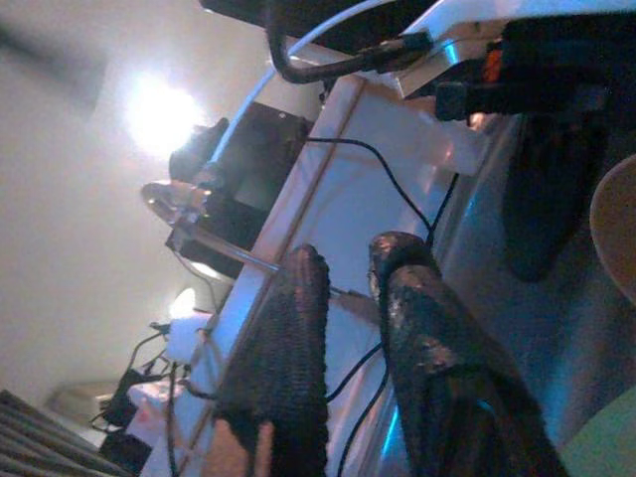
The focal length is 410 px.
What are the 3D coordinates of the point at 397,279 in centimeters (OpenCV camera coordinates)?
(1.5, 0.8, 8.1)

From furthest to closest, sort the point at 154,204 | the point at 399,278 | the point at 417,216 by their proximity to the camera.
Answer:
the point at 417,216
the point at 154,204
the point at 399,278

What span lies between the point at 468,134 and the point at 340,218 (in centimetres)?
20.7

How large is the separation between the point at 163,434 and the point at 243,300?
18.8 cm

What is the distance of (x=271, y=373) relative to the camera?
63 millimetres

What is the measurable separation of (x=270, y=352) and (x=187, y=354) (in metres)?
0.495

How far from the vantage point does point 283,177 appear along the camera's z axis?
0.658 m

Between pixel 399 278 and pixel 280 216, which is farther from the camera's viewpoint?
pixel 280 216

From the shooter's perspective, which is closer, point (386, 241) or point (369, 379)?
point (386, 241)

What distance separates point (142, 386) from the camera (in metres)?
0.546

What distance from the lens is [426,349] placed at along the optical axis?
2.55 inches

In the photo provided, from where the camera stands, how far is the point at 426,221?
1.830ft

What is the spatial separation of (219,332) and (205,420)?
0.110 metres

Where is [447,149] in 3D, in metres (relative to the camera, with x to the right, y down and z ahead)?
(0.156, -0.110, 0.495)

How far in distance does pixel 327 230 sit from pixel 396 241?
49.6 centimetres

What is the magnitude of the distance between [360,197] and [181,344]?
321 millimetres

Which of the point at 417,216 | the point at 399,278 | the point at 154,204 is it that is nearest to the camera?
the point at 399,278

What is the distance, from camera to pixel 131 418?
21.95 inches

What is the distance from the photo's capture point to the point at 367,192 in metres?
0.602

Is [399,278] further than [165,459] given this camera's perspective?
No

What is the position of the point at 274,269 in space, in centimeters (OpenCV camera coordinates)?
(-6.4, 4.2, 54.5)

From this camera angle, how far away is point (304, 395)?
62 millimetres

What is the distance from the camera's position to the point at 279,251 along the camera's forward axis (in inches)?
22.70
